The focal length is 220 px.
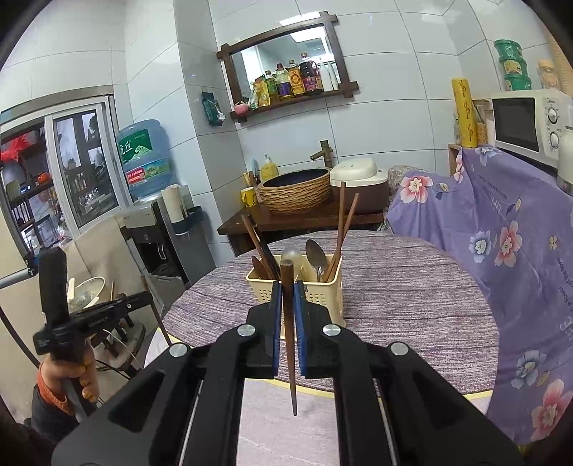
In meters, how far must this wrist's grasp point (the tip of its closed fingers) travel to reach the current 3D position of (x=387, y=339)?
0.30

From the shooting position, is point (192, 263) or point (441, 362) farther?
point (192, 263)

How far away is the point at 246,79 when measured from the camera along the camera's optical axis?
113.2 centimetres

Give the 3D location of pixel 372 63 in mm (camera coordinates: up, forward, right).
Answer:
(918, 880, 468)

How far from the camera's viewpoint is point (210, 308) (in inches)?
20.29

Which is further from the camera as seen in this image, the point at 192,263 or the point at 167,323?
the point at 192,263

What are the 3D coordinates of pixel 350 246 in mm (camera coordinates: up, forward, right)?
(-45, 632, 189)

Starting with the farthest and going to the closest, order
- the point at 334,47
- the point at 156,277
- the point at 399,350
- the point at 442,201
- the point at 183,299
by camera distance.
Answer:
1. the point at 156,277
2. the point at 334,47
3. the point at 442,201
4. the point at 183,299
5. the point at 399,350

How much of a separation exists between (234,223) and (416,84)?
1272mm

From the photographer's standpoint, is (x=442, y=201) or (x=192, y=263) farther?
(x=192, y=263)

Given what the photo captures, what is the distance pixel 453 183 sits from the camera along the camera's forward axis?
2.298 ft

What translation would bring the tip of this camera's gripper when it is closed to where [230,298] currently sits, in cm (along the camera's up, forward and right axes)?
(-13.8, 41.2, -14.9)

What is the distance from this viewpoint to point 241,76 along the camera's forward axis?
3.693 ft

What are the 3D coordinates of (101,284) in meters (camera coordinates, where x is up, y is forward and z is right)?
(-0.209, 0.622, -0.737)

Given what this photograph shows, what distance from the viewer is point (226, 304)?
52.1 cm

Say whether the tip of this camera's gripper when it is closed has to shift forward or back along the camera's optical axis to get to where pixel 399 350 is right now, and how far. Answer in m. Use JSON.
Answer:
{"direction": "back", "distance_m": 0.067}

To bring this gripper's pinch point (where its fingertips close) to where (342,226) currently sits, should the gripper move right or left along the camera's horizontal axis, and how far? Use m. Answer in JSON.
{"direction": "right", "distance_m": 0.082}

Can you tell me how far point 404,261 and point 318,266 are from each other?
11.52 inches

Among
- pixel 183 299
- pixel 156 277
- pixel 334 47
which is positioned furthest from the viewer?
pixel 156 277

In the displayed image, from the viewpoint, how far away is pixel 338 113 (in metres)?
1.08

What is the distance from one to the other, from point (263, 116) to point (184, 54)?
626 mm

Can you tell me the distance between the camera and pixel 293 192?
918mm

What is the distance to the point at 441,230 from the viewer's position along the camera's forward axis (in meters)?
0.67

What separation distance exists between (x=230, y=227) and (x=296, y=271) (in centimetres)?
75.7

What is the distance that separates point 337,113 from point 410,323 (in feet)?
3.66

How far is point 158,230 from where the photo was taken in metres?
0.92

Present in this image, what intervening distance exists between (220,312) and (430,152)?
4.222ft
